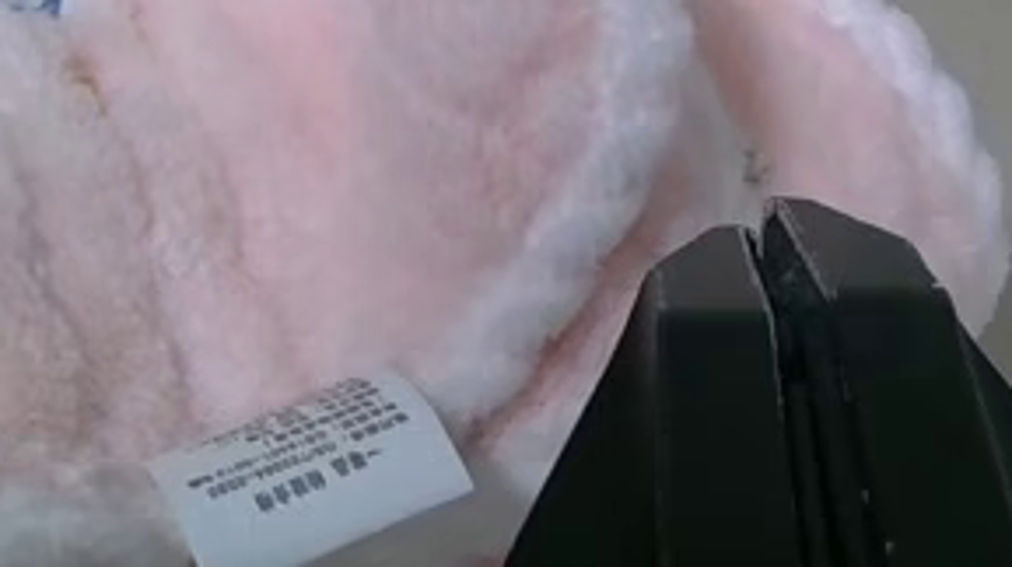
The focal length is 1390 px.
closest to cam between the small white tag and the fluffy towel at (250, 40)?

the small white tag

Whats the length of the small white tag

22 mm

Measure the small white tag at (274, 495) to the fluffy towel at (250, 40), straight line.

76 mm

